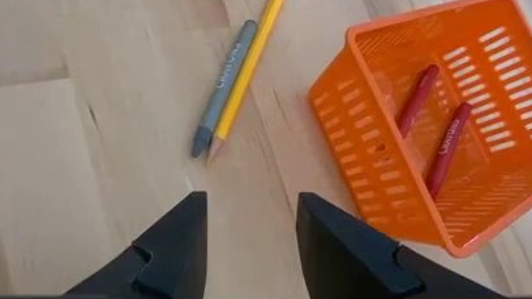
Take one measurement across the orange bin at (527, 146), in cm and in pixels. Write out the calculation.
True span ≈ 11.2 cm
Edge pixels: (389, 18), (504, 227)
Apparent span = √((504 − 389)² + (227 − 18)²) = 239 px
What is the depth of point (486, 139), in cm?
28.6
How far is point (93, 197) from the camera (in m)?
0.18
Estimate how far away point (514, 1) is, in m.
0.26
